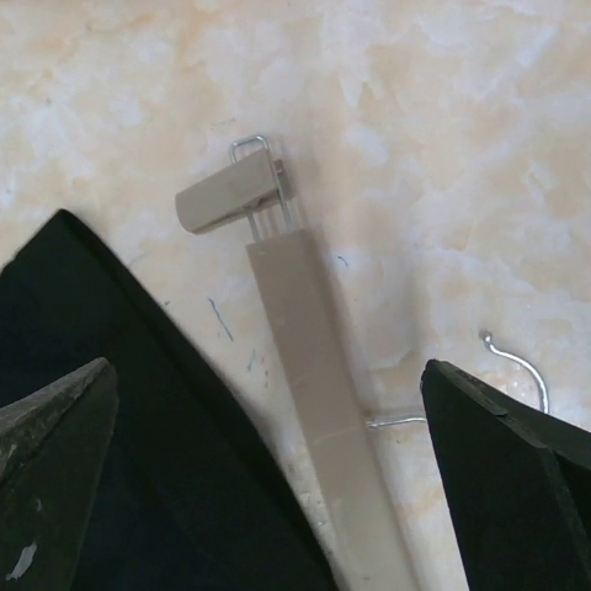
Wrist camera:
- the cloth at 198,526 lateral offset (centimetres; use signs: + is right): -3.9
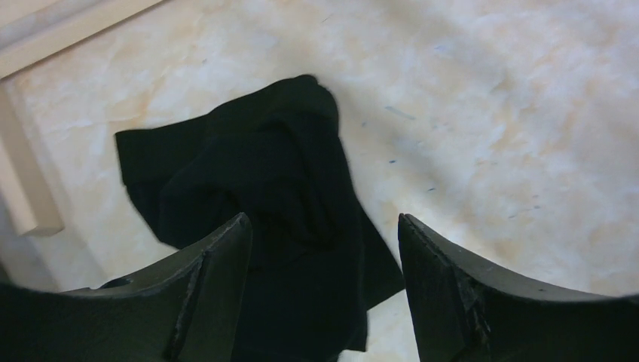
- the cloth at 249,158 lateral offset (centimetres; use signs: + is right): -4.2
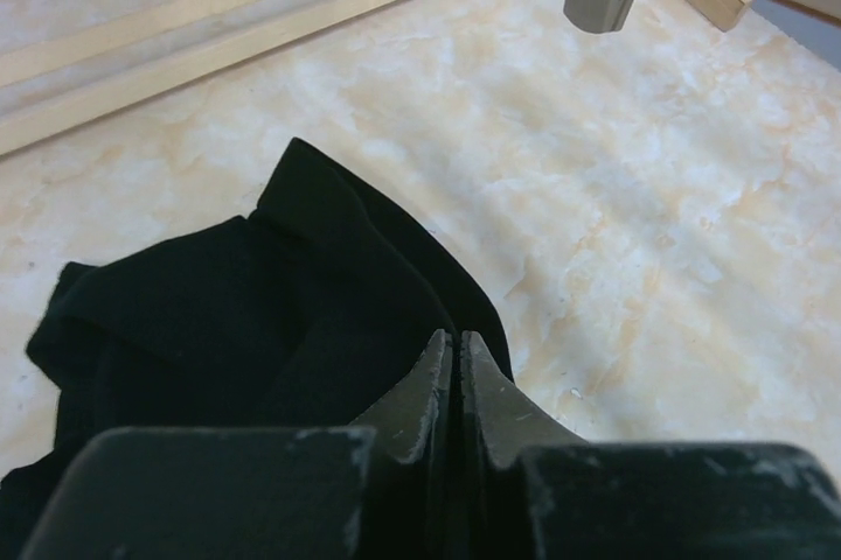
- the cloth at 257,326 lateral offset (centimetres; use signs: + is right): -8.3
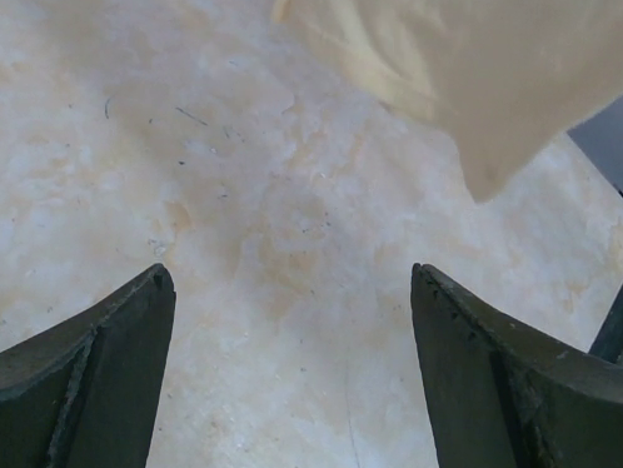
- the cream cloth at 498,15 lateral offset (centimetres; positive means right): +9.4
